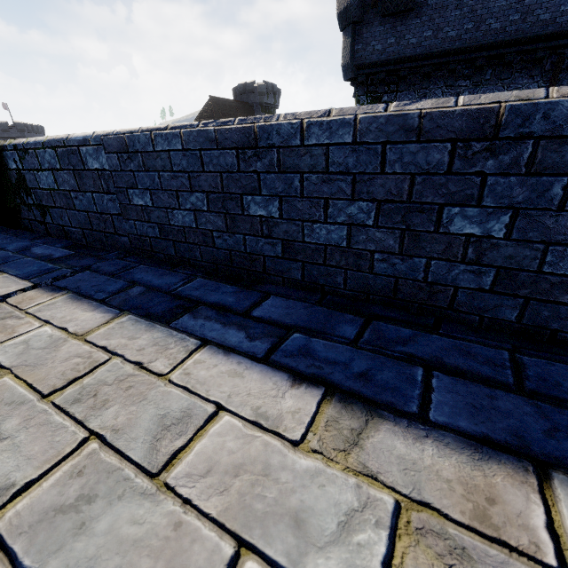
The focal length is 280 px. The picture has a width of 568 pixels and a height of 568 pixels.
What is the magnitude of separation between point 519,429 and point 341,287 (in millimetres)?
1014

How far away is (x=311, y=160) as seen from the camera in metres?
1.51

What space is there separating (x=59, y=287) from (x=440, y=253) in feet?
8.34

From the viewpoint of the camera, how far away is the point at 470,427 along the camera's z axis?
944mm

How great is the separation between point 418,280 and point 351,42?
16749 mm

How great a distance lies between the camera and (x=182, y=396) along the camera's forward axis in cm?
109

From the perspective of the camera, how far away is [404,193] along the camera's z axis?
4.48ft

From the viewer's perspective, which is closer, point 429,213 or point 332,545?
point 332,545

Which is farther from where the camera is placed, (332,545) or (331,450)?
(331,450)

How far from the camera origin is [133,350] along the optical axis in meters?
1.37

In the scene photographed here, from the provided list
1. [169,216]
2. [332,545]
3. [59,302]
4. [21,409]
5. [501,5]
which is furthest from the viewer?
[501,5]

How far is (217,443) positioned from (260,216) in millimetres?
1300

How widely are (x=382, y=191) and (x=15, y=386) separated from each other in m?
1.82

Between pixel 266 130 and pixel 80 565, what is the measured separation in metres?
1.79

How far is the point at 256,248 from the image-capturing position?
193 cm

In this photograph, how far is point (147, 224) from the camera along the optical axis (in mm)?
2375

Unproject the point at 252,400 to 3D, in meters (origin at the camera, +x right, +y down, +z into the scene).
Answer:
(-0.12, 0.44, 1.07)

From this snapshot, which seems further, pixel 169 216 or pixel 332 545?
pixel 169 216

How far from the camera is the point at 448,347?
1292mm

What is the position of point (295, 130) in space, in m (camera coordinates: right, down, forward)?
(0.06, -0.81, 1.49)

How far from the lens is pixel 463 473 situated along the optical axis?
2.69ft

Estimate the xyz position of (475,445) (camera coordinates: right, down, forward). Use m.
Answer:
(0.61, 0.51, 0.90)

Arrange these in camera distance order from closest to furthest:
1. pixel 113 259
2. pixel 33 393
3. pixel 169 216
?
pixel 33 393 → pixel 169 216 → pixel 113 259
